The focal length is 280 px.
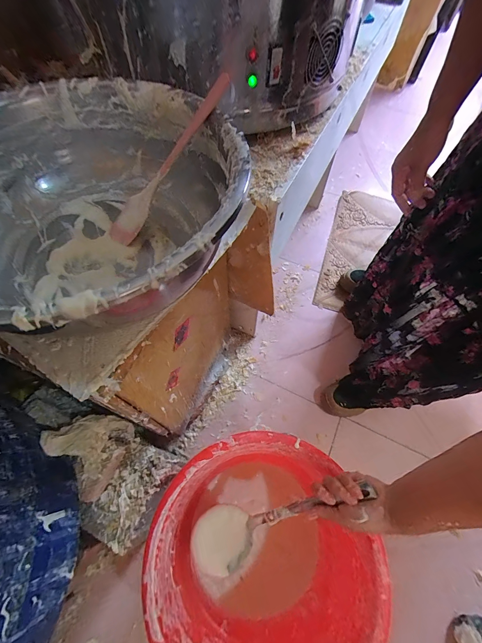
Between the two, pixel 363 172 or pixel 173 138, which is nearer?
pixel 173 138

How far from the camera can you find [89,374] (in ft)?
1.000

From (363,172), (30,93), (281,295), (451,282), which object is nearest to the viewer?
(30,93)

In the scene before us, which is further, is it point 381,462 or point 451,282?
point 381,462

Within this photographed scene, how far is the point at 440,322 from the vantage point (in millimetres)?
564

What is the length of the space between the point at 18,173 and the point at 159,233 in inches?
8.39

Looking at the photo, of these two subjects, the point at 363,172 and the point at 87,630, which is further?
the point at 363,172

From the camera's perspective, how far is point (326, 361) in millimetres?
929

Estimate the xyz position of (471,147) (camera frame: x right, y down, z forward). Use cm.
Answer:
(40.9, -30.9, 48.9)

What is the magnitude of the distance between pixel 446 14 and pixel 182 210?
2.272m

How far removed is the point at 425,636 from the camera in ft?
2.082

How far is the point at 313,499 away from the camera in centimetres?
45.6

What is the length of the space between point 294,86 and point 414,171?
249 mm

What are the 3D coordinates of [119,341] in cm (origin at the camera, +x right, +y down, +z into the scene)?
(-14.3, 2.4, 32.3)

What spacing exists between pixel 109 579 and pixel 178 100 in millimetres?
953

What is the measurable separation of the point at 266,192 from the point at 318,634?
747 millimetres

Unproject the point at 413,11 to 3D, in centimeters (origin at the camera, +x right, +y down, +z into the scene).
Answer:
(89.0, -159.9, 142.1)

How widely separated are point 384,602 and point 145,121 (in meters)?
0.791

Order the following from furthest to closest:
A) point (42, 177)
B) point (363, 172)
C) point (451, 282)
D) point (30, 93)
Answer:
point (363, 172)
point (451, 282)
point (42, 177)
point (30, 93)

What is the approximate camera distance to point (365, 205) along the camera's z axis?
1287 millimetres

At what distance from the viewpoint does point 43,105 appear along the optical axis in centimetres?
37.4

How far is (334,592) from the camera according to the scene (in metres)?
0.511

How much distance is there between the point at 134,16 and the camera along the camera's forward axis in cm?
38.2
